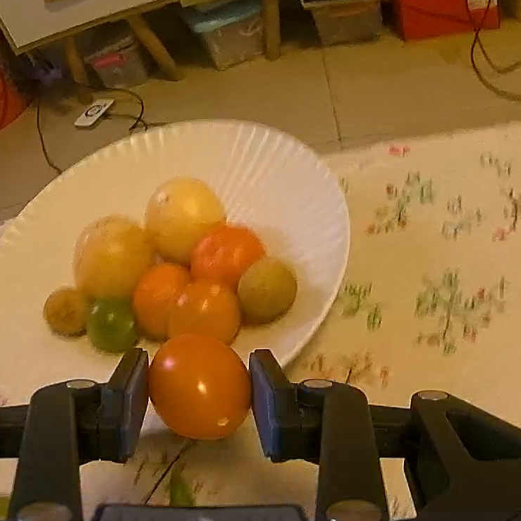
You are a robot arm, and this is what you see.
In terms of the image's left and right, which way does the green fruit at [110, 316] go to reach the white ribbed plate at [274, 186]?
a) left
b) right
b
In the robot's view, is the green fruit at [110, 316] wider than 4.9 cm?
a) No
b) Yes
a
Which way, up or down in the image, would the green fruit at [110, 316] have to slide to end up at the white ribbed plate at [274, 186]?
a) down
b) up
b
